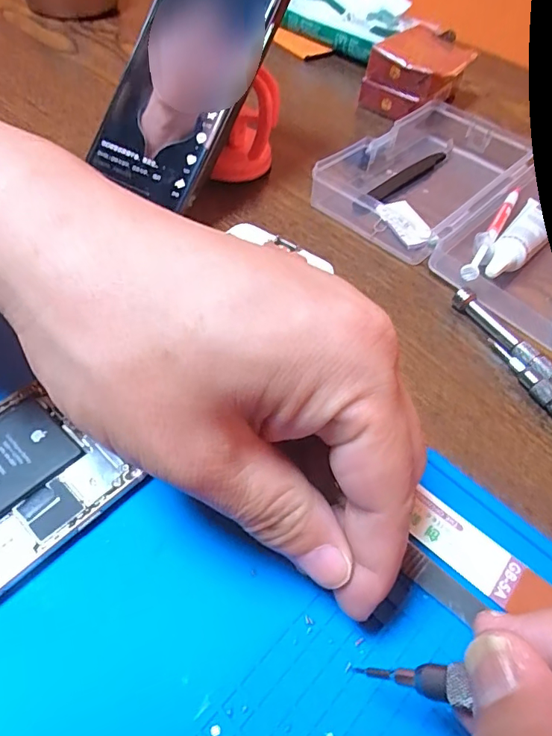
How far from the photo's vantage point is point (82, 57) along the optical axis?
433mm

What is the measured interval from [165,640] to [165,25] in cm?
30.8

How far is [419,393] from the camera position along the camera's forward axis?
0.754 ft

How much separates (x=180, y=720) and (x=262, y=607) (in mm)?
40

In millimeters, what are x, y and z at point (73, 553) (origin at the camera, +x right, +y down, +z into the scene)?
(-71, 65, 174)

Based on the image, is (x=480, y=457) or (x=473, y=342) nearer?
(x=480, y=457)

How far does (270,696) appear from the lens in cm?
15.5

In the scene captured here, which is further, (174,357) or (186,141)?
(186,141)

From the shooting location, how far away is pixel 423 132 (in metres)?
0.386

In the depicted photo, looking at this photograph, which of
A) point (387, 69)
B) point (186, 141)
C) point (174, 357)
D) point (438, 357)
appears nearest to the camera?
point (174, 357)

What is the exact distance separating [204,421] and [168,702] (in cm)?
9.8

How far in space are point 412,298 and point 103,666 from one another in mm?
219

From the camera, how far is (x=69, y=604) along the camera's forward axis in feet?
0.545

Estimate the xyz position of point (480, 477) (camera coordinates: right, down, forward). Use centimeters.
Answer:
(8.5, 4.6, 20.8)

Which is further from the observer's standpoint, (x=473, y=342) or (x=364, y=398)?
(x=473, y=342)

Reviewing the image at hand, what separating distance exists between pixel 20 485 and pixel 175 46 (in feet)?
0.822

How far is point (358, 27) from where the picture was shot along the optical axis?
0.453m

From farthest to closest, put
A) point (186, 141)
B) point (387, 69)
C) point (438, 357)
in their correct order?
point (387, 69) > point (186, 141) > point (438, 357)

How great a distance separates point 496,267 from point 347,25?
12.81 inches

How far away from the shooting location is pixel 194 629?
0.542 ft

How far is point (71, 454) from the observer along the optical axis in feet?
0.634

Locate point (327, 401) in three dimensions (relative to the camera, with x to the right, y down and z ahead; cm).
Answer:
(1.2, 0.8, 11.6)

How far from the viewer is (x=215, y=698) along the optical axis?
15.3 centimetres
